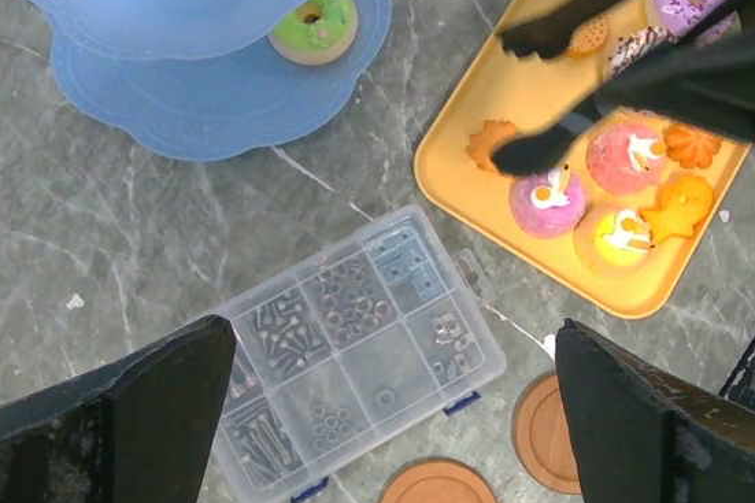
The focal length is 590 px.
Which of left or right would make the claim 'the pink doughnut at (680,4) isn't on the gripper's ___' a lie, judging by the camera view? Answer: Right.
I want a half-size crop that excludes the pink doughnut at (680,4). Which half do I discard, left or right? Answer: Right.
